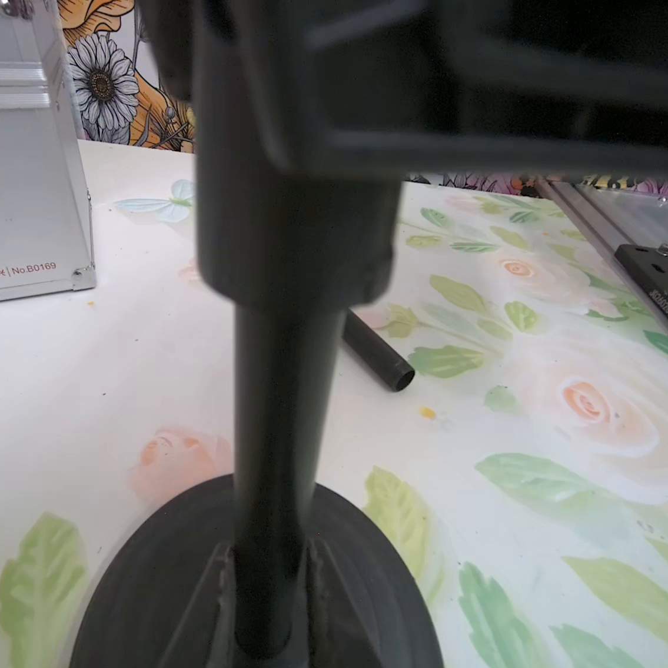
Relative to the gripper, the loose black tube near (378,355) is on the right.
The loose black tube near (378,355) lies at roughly 9 in from the camera.
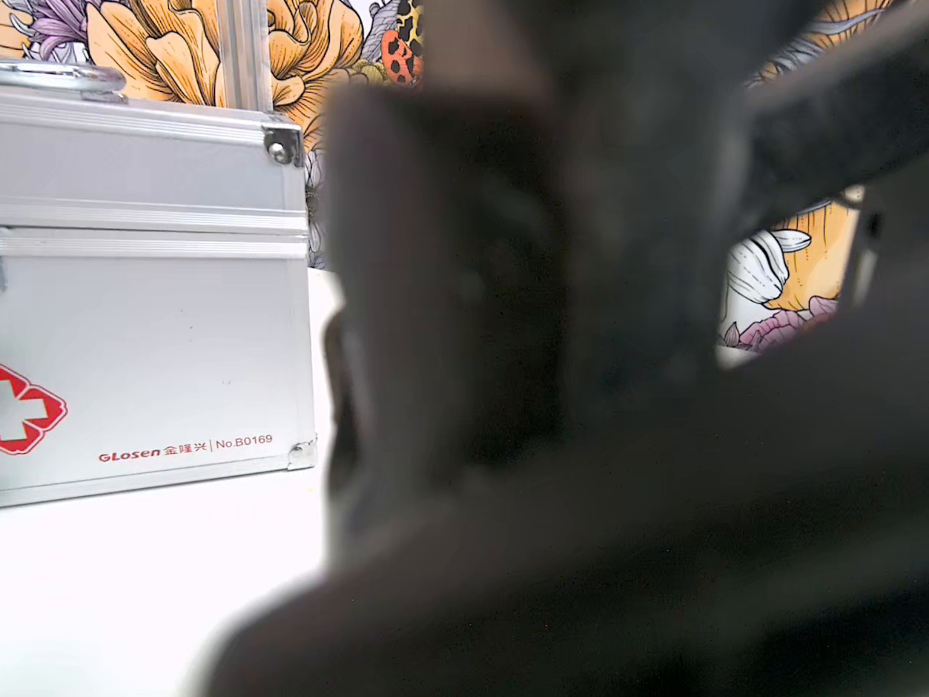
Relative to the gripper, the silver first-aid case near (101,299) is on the left.
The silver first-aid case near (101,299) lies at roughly 8 in from the camera.
